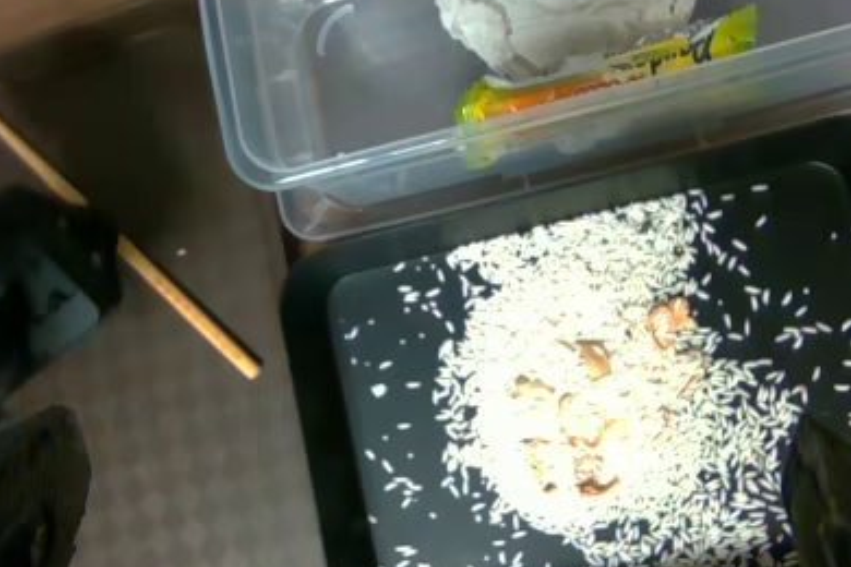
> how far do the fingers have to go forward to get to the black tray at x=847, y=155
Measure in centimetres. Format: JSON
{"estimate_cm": 22.5}
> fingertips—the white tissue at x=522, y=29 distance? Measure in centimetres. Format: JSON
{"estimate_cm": 26.9}
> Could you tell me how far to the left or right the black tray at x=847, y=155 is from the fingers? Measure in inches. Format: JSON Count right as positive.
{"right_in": 7.3}
